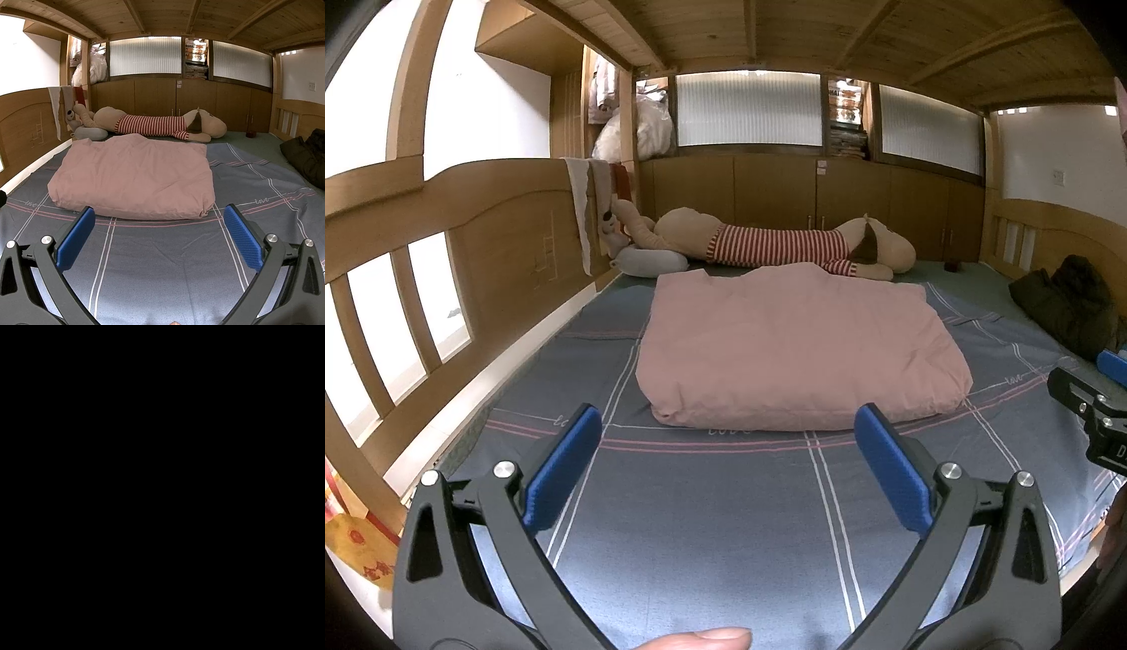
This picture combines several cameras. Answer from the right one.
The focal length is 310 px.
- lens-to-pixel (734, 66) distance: 1.037 meters
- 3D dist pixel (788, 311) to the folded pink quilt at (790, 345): 0.072 meters
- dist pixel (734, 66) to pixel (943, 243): 1.388 meters
